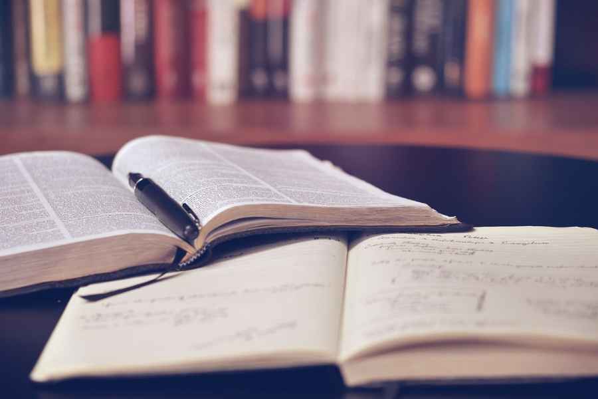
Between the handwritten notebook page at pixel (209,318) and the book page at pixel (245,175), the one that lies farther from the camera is the book page.
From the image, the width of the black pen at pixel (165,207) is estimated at 1.1 centimeters.
